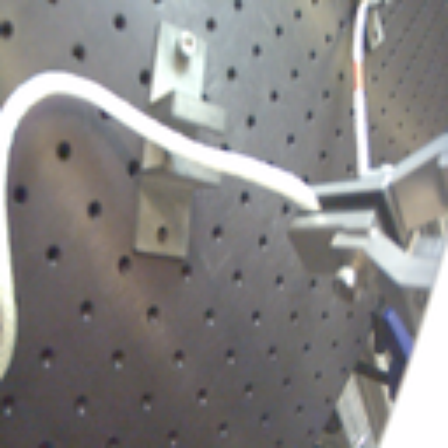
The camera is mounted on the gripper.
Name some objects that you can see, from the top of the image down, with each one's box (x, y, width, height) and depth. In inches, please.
1. metal bracket: [368, 0, 24, 52], 11.9 in
2. metal bracket: [136, 21, 88, 238], 6.7 in
3. blue plastic part: [382, 308, 31, 91], 11.8 in

